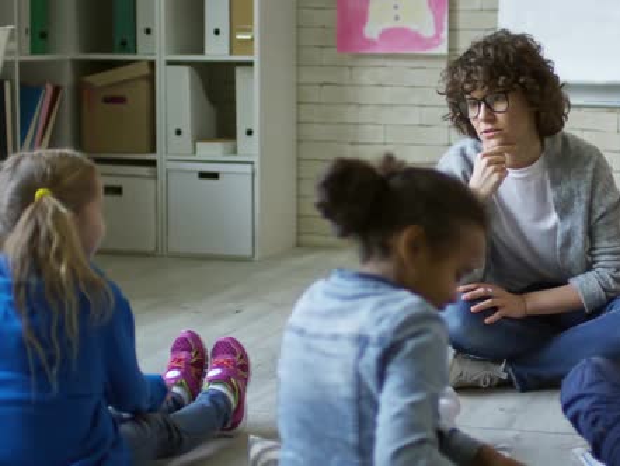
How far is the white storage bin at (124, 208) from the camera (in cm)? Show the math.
Endpoints: (127, 165), (128, 251)
Real size ≈ 31.1 cm
Apparent size = √((128 - 127)² + (251 - 165)²) = 86 px
Focal length ≈ 1200 px
Depth = focal length × real size / apparent size = 1200 × 31.1 / 86 = 434.0 cm
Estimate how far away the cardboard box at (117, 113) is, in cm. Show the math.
Endpoints: (123, 65), (122, 154)
Real size ≈ 31.8 cm
Apparent size = √((123 - 122)² + (154 - 65)²) = 89 px
Depth = focal length × real size / apparent size = 1200 × 31.8 / 89 = 428.8 cm
